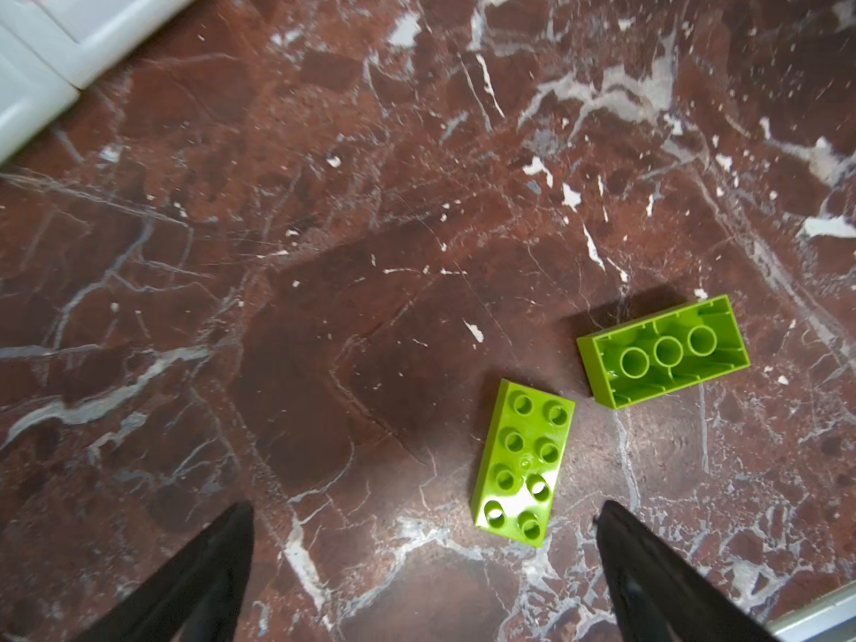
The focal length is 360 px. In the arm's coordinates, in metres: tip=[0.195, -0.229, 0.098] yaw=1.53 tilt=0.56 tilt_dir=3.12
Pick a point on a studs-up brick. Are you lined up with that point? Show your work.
Studs-up brick: pixel (523, 461)
Spot straight below the gripper: (422, 444)
Error right in the picture ≈ 0.046 m
Error up in the picture ≈ -0.002 m
Picture right, in the arm's axes = (cos(yaw), sin(yaw)) = (cos(1.53), sin(1.53)) = (0.041, 0.999)
Picture up, in the arm's axes = (-sin(yaw), cos(yaw)) = (-0.999, 0.041)
Move = error right · picture right + error up · picture up = 0.046 · (0.041, 0.999) + (-0.002) · (-0.999, 0.041) = (0.004, 0.046) m
Target = tip + move = (0.195, -0.229) + (0.004, 0.046) = (0.199, -0.183) m
Length of the move = √(0.004² + 0.046²) = 0.046 m
Lined up (within 0.02 m)? 0.046 ≥ 0.02, so no
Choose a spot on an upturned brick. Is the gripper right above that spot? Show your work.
Upturned brick: pixel (663, 352)
Spot straight below the gripper: (422, 444)
Error right in the picture ≈ 0.113 m
Error up in the picture ≈ 0.043 m
Picture right, in the arm's axes = (cos(yaw), sin(yaw)) = (cos(1.53), sin(1.53)) = (0.041, 0.999)
Picture up, in the arm's axes = (-sin(yaw), cos(yaw)) = (-0.999, 0.041)
Move = error right · picture right + error up · picture up = 0.113 · (0.041, 0.999) + 0.043 · (-0.999, 0.041) = (-0.038, 0.115) m
Target = tip + move = (0.195, -0.229) + (-0.038, 0.115) = (0.157, -0.114) m
Length of the move = √((-0.038)² + 0.115²) = 0.121 m
Lined up (within 0.02 m)? 0.121 ≥ 0.02, so no
